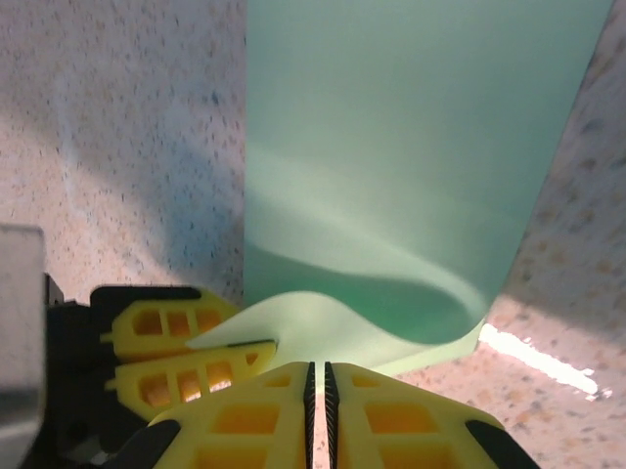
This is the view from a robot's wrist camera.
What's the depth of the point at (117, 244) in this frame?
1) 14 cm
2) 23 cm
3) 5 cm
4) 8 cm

2)

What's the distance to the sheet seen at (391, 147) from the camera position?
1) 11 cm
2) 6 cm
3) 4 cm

1)

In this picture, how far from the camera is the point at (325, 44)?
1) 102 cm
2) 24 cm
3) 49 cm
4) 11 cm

4)

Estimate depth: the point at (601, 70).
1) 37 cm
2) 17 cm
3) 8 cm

3)

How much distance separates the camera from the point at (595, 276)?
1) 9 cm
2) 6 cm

1)

